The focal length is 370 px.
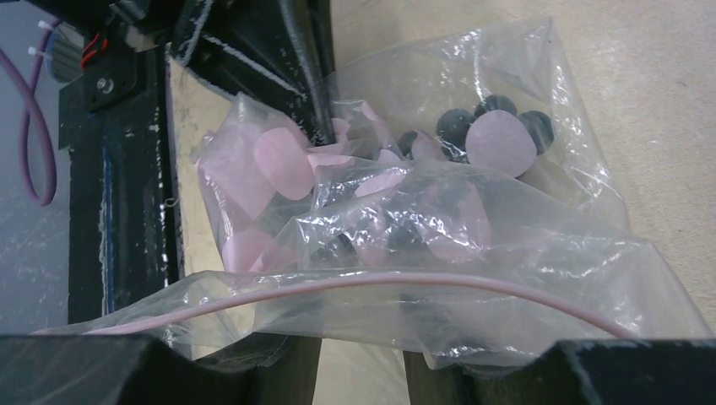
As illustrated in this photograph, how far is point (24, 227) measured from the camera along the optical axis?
1.141 feet

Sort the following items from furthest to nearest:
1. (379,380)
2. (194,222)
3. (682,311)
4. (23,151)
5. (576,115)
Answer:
(23,151) → (194,222) → (379,380) → (576,115) → (682,311)

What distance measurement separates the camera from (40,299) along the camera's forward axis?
1.052 feet

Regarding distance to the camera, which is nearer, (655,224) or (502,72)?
(655,224)

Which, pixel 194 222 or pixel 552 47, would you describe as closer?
pixel 552 47

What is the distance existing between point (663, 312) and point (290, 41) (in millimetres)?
198

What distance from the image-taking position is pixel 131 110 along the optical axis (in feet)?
1.044

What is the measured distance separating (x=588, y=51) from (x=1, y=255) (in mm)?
516

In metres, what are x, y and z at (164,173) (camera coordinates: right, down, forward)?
(-0.161, -0.027, 0.293)

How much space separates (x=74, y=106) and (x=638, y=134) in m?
0.448

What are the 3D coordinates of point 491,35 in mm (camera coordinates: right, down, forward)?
(71, -96, 203)

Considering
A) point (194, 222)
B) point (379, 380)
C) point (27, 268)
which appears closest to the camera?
point (379, 380)

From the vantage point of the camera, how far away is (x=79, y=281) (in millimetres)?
304

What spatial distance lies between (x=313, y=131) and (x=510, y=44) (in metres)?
0.118

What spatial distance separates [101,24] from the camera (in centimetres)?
33.0

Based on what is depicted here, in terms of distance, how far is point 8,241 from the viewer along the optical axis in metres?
0.354

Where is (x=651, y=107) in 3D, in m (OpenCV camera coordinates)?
(0.134, -0.047, 0.169)

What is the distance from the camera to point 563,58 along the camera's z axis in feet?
0.615

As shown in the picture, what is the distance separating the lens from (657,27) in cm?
17.3

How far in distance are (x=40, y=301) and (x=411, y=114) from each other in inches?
14.11

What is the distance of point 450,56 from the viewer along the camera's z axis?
211 millimetres

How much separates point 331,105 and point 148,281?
20.7 centimetres

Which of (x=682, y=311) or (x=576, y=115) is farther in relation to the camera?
(x=576, y=115)
